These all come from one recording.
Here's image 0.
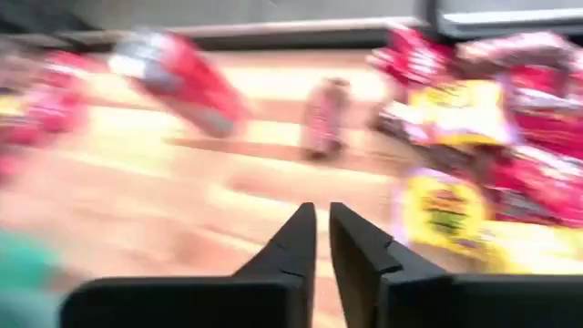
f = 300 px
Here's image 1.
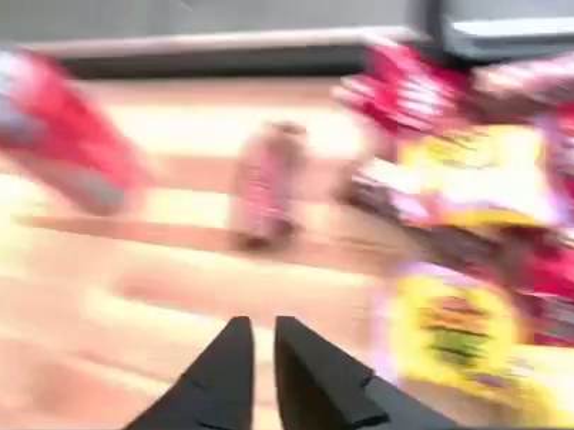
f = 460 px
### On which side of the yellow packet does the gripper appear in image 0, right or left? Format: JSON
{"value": "left"}

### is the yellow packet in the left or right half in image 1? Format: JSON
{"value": "right"}

